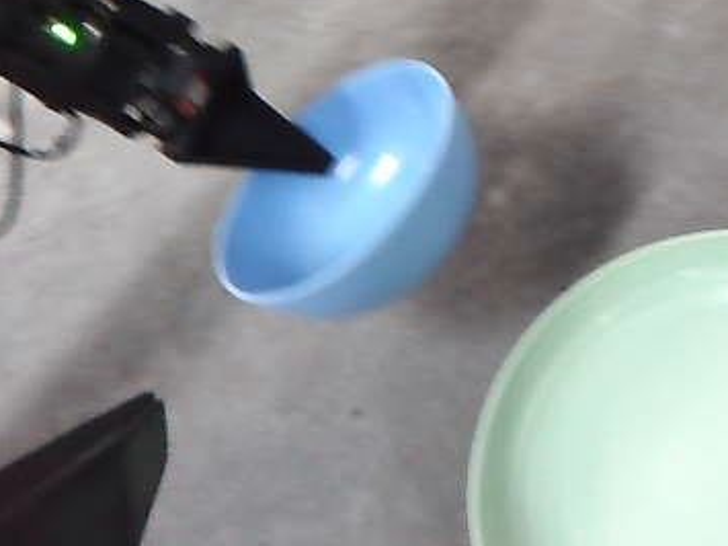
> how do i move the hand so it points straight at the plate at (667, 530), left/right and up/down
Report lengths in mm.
right by 63, down by 178
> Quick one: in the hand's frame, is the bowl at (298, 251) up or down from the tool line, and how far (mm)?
down by 124
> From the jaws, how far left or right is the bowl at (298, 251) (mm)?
left by 105
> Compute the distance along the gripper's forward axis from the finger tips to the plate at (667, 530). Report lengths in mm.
184
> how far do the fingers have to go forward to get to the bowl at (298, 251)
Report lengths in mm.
326
